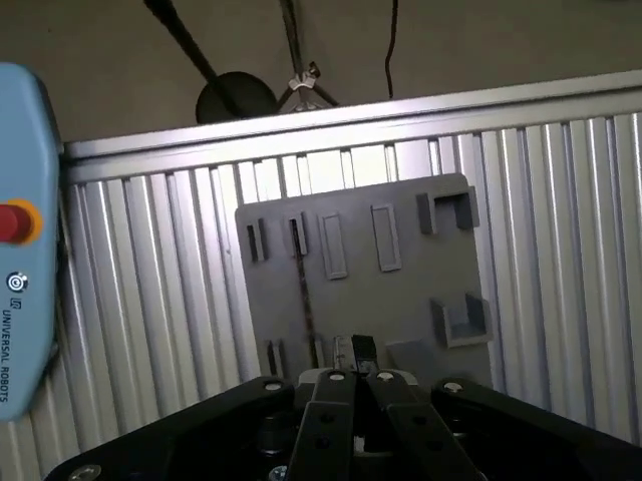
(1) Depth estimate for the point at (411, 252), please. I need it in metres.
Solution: 0.351 m
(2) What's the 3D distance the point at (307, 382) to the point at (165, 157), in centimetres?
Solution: 29.2 cm
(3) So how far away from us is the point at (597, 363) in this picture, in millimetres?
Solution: 362 mm
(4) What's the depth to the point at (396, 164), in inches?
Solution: 14.0 in
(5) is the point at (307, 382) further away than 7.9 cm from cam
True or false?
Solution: True
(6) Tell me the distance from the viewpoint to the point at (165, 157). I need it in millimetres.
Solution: 353 mm
